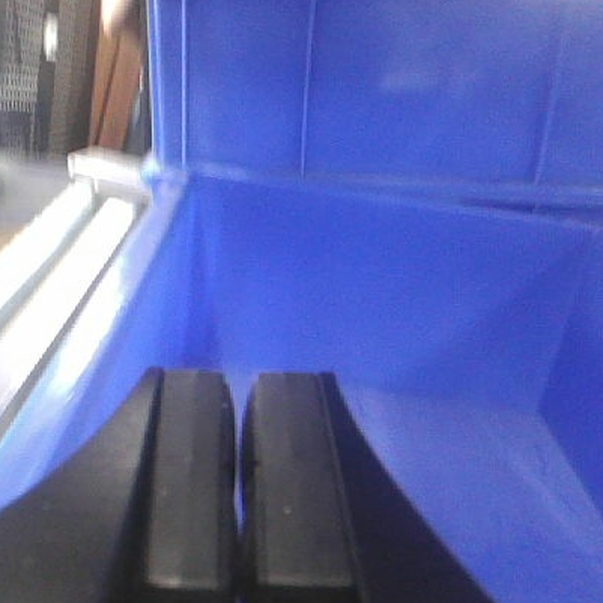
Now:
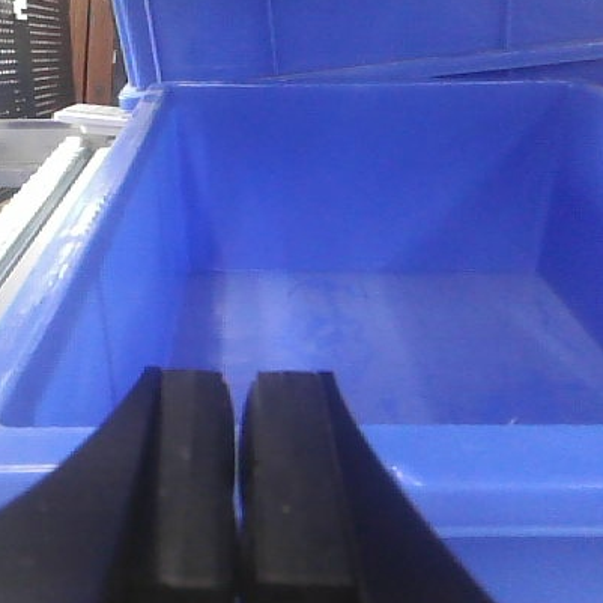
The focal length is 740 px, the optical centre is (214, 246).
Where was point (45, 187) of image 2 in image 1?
[51, 238]
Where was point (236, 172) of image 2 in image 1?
[247, 264]
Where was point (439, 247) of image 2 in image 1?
[442, 371]
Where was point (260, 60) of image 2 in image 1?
[288, 156]
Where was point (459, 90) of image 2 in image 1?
[483, 219]
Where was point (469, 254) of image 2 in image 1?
[471, 383]
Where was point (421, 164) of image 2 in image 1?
[435, 285]
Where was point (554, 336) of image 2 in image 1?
[550, 489]
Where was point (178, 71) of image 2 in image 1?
[204, 153]
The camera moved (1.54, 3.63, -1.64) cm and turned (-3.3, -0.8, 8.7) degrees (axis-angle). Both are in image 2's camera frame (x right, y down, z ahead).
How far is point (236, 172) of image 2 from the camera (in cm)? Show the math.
Same point in image 1: (247, 264)
Lens distortion: small
Corrected for the turn = (247, 264) rotated by (3.3, 0.8, -8.7) degrees = (256, 216)
Shift in y = 216 - 172 = 44 px
Pixels from centre = 216 - 246 = -30 px
Depth = (focal length · move down - pixels from centre · move ahead) / shift = (740 · 3.63 - (-30) · (-1.64)) / 44 = (2686.2 - 49.2) / 44 = 2637 / 44 = 59.9 cm
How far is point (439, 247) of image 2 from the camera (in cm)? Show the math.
Same point in image 1: (442, 371)
Lens distortion: small
Corrected for the turn = (442, 371) rotated by (3.3, 0.8, -8.7) degrees = (465, 292)
Shift in y = 292 - 247 = 45 px
Pixels from centre = 292 - 246 = 46 px
Depth = (focal length · move down - pixels from centre · move ahead) / shift = (740 · 3.63 - 46 · (-1.64)) / 45 = (2686.2 - (-75.44)) / 45 = 2761.64 / 45 = 61.4 cm
